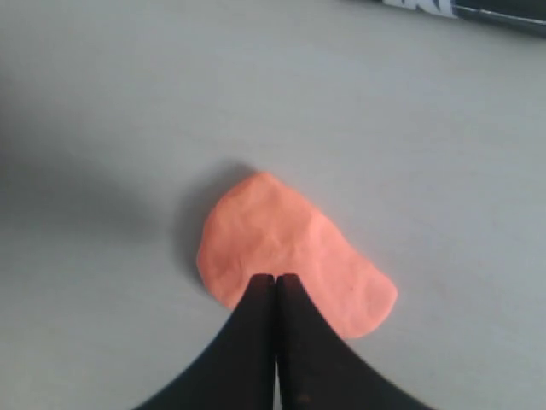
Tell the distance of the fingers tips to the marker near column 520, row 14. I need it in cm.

About 11.6 cm from the marker near column 520, row 14.

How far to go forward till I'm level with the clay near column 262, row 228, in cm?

3.0 cm forward.

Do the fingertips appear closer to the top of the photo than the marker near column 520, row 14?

No.

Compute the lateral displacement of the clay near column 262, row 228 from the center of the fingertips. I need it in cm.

0.4 cm left or so.

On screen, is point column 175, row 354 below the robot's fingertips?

Yes.

